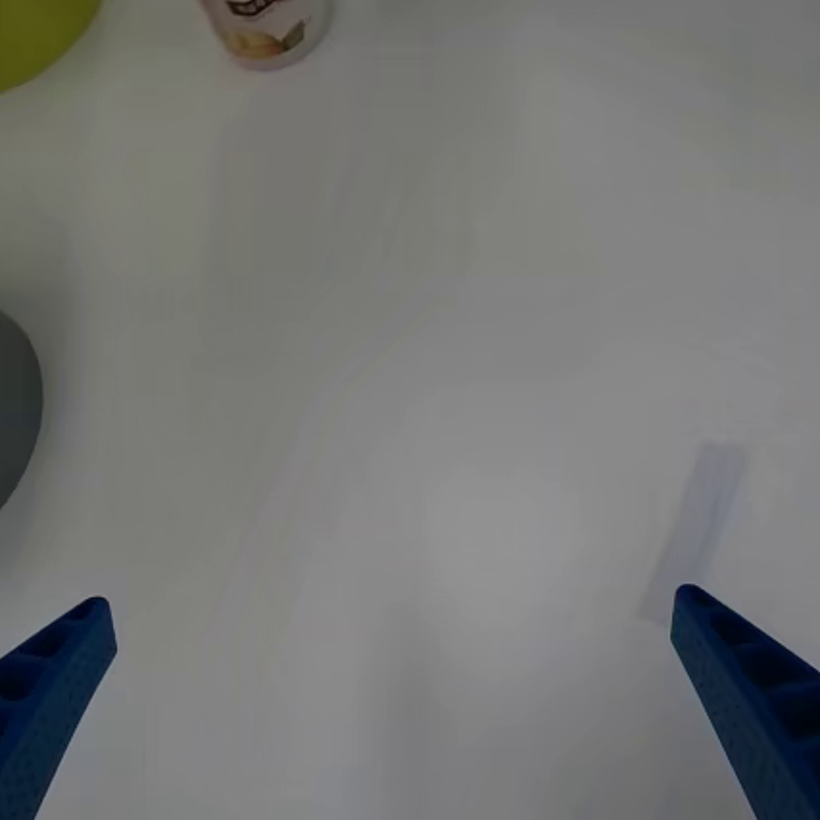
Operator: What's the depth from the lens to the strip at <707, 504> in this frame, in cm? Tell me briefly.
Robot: The strip at <707, 504> is at a depth of 32.2 cm.
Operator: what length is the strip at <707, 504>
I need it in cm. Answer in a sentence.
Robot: The estimate for the length of the strip at <707, 504> is 8.4 cm.
